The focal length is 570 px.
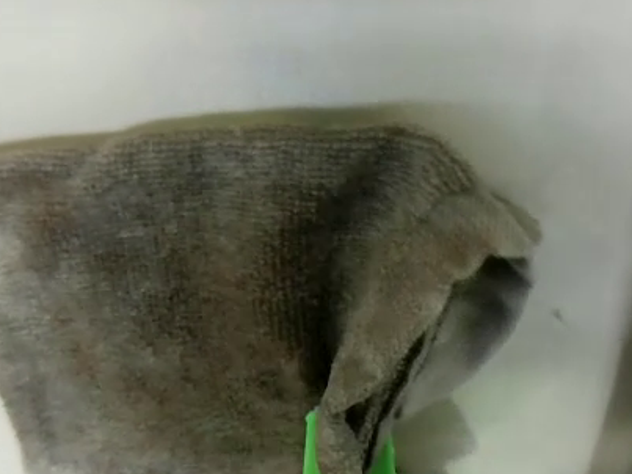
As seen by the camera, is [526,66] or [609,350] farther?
[609,350]

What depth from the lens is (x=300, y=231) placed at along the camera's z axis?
0.12m

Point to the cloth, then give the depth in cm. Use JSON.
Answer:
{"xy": [188, 297], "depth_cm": 13.4}

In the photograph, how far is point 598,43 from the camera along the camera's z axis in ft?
0.40

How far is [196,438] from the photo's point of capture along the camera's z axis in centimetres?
14.9

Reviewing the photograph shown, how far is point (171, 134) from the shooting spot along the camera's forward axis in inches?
5.39

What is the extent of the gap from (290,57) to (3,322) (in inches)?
4.27

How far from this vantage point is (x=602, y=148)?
5.21 inches

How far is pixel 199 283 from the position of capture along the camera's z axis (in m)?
0.13

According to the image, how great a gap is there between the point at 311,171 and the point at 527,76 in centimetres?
5.8

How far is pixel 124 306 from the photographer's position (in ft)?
0.45

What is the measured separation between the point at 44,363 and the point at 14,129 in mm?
66

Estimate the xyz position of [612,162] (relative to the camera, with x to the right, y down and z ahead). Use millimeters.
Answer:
(76, -20, 133)

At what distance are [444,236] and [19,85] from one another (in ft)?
0.38

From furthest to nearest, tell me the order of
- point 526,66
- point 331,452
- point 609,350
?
point 609,350
point 526,66
point 331,452

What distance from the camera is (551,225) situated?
14.1cm

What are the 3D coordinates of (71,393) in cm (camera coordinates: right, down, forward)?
(-7.1, 4.4, 15.0)
